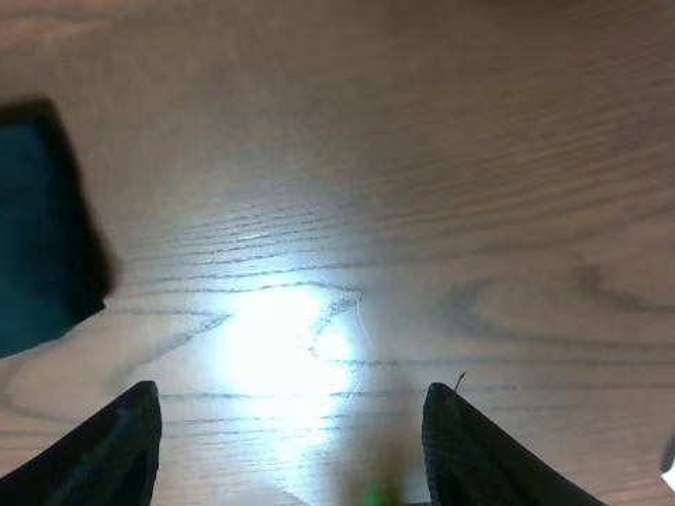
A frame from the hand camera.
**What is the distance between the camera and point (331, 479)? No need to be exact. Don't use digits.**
thirteen inches

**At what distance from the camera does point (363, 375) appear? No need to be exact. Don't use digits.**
twelve inches

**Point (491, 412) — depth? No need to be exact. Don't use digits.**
twelve inches

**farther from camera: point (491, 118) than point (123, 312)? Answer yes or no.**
no

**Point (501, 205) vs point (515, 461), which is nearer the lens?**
point (515, 461)

